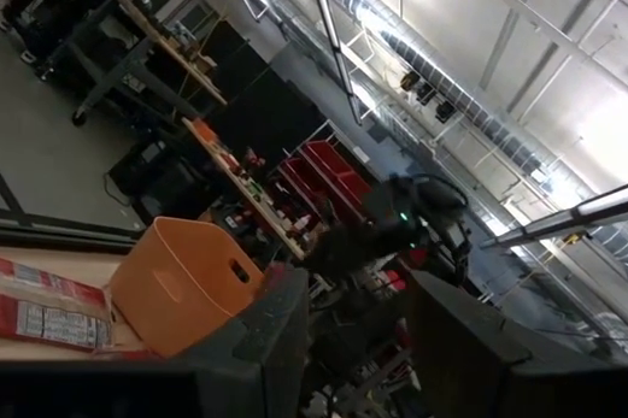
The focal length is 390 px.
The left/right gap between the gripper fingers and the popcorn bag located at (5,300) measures 33 centimetres to the left.
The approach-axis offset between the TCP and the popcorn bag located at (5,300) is 24 centimetres.
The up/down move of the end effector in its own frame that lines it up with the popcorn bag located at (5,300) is 15 centimetres down.
